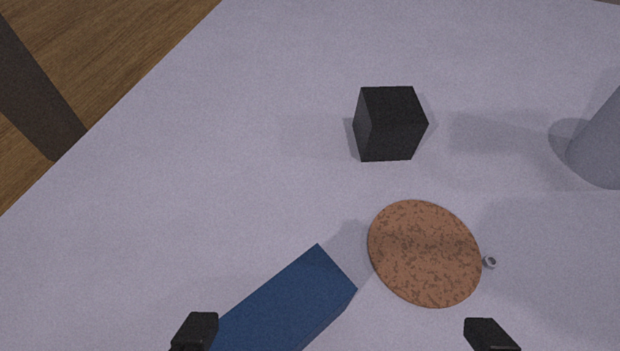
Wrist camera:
For this image, determine the depth of the nut at [492, 259]. Around 250 millimetres
Can you tell how far the block at [288, 307] is from the camera? Around 171 millimetres
Determine whether the point at [488, 55] or the cube at [388, 123] is closer to the camera. The cube at [388, 123]
What's the distance from my viewpoint to the point at [338, 84]? Around 369 millimetres
So how far away from us is the point at [153, 175] in this picture? Around 282 millimetres
Give me the depth of the coaster at [424, 254]. Around 248 millimetres
Camera distance of the point at [23, 171]? Around 1374 millimetres
Distance from the cube at [388, 123] to the coaster at [424, 254]? Around 109 millimetres
